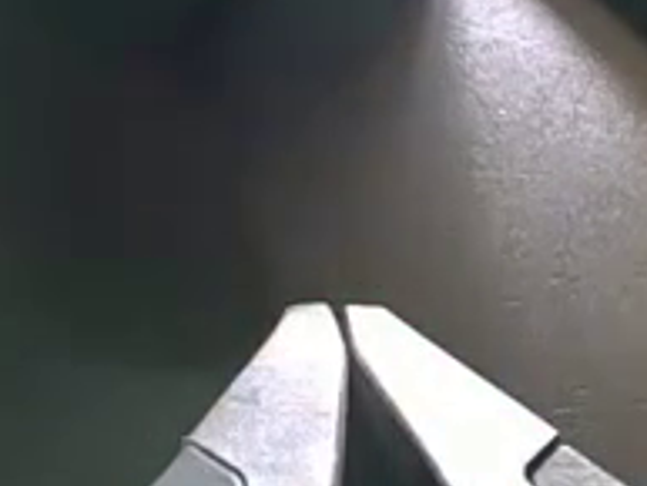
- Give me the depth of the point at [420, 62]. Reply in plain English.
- The camera is separated from the point at [420, 62] by 323 millimetres.
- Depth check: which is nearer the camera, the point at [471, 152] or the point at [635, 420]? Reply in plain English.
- Of the point at [471, 152] and the point at [635, 420], the one in front from the camera's view is the point at [635, 420].
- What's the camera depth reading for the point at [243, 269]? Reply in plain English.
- In camera coordinates, the point at [243, 269] has a depth of 257 millimetres.
